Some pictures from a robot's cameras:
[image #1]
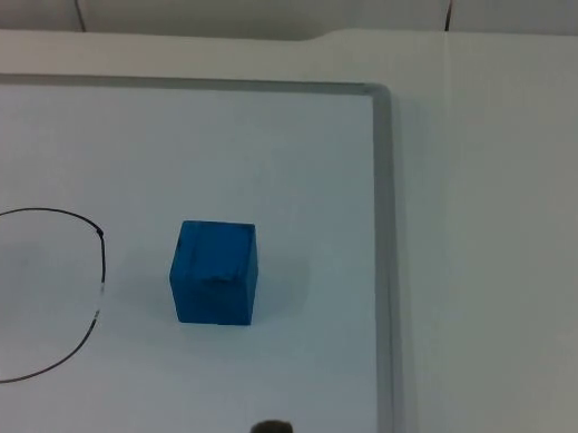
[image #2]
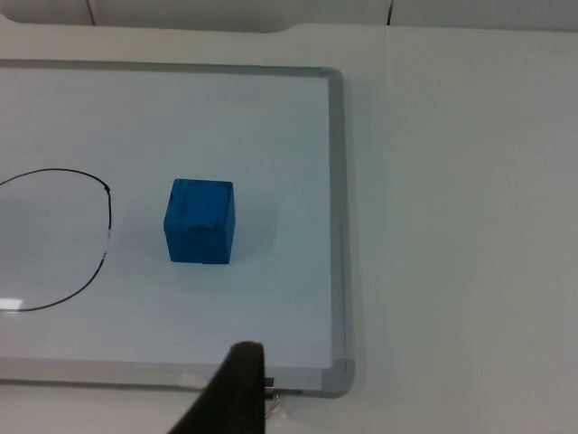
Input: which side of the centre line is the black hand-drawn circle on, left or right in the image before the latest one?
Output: left
